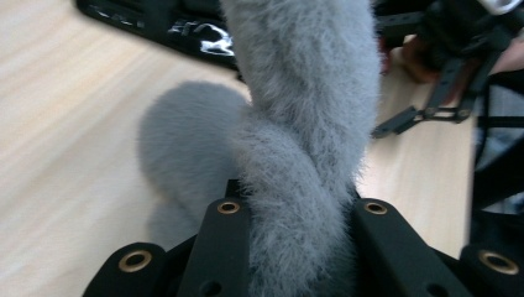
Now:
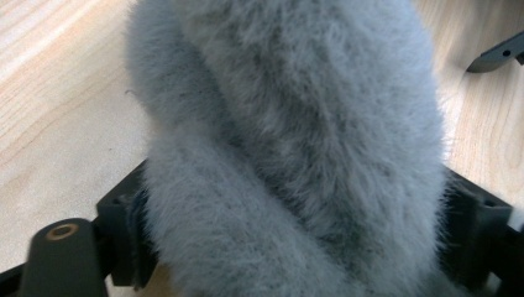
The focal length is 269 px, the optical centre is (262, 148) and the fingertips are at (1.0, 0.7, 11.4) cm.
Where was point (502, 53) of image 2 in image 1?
[382, 129]
